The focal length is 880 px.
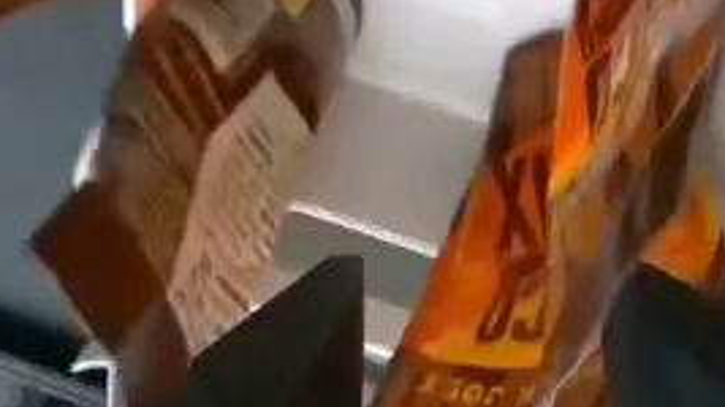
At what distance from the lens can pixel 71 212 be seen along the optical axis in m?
0.150

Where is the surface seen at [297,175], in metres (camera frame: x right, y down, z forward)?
(-0.015, -0.007, 0.207)

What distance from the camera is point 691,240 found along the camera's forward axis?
174mm

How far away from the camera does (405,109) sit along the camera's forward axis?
0.257 meters

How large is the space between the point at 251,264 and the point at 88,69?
0.426ft

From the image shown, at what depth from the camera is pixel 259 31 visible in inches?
7.52

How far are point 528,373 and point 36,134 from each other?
0.721 ft

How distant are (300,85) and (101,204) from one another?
63 mm

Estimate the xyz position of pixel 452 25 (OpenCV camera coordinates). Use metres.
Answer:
(0.025, -0.049, 0.236)

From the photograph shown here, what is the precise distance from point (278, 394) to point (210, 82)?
0.391 ft

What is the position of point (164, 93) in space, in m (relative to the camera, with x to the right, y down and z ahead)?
(-0.038, -0.021, 0.171)

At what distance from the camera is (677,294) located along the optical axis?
0.289 ft

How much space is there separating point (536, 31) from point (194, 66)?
9.8 cm

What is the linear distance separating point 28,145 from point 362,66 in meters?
0.145

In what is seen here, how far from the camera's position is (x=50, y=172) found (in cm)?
33.8

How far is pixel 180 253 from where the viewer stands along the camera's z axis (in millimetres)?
168

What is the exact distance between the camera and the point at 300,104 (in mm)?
203

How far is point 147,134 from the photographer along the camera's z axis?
0.544 ft
